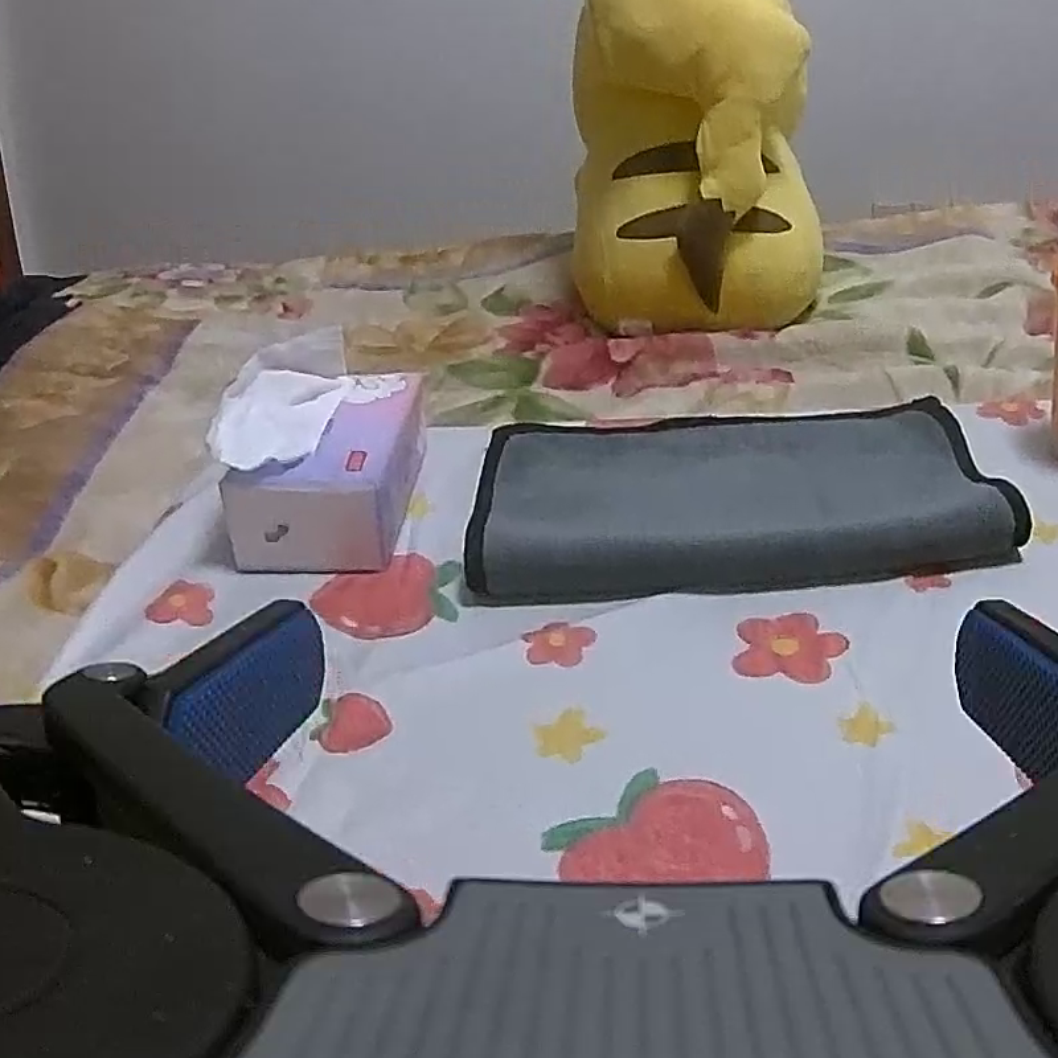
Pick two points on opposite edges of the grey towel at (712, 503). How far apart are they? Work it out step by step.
Real span ≈ 30.5 cm
Opposite edges: (468, 519), (1012, 484)
Apparent span = √((1012 − 468)² + (519 − 484)²) = 545 px
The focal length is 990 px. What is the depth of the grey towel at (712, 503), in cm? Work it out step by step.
Distance from the camera = focal length × real span / apparent span = 990 × 30.5 / 545 = 55.4 cm
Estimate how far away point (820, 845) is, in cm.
33.4
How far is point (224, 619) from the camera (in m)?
0.472
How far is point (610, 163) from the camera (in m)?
0.911
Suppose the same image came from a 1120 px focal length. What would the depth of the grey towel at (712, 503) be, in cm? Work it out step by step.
Distance from the camera = focal length × real span / apparent span = 1120 × 30.5 / 545 = 62.7 cm
